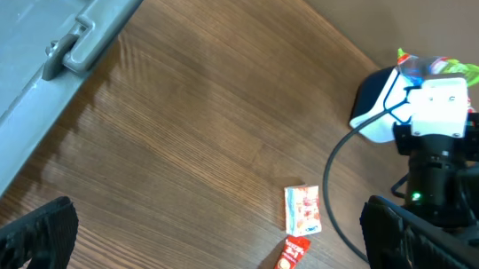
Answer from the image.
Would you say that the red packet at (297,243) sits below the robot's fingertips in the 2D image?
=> Yes.
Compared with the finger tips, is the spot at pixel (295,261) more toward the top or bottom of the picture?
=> The spot at pixel (295,261) is closer to the bottom edge than the finger tips.
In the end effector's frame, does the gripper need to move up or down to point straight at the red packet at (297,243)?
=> It's down.
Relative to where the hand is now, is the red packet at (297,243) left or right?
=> Confirmed: right.
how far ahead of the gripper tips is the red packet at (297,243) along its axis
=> About 9.3 inches.
